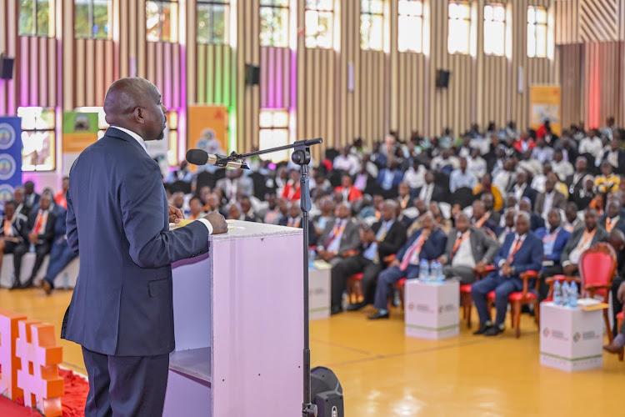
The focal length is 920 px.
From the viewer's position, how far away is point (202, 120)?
56.4 feet

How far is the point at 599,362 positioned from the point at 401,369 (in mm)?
1580

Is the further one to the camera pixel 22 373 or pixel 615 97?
pixel 615 97

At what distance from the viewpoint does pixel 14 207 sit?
11953 mm

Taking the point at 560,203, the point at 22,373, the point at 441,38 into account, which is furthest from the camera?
the point at 441,38

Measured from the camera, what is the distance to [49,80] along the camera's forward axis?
17.2 metres

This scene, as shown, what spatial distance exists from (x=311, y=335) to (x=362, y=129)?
42.1ft

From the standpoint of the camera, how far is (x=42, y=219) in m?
11.6

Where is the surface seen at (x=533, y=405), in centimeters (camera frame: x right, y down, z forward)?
(147, 131, 608)

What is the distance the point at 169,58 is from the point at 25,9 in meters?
2.98

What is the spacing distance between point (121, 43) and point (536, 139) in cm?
889

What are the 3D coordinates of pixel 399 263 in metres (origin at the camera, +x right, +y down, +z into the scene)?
(0.93, 0.58, 9.80)

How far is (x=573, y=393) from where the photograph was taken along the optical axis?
21.2 ft

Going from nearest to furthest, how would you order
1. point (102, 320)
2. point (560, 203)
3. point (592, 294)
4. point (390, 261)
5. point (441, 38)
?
point (102, 320) < point (592, 294) < point (390, 261) < point (560, 203) < point (441, 38)

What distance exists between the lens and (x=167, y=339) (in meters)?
2.97

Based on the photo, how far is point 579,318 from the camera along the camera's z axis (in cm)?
717

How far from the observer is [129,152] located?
9.53 feet

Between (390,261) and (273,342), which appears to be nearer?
(273,342)

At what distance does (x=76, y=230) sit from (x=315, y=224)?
8375mm

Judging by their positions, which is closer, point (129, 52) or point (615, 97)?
point (129, 52)

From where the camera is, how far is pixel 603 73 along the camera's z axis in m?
24.9

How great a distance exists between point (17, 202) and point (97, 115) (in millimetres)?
3366

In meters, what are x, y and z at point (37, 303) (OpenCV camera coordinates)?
(-3.13, 1.08, 10.41)
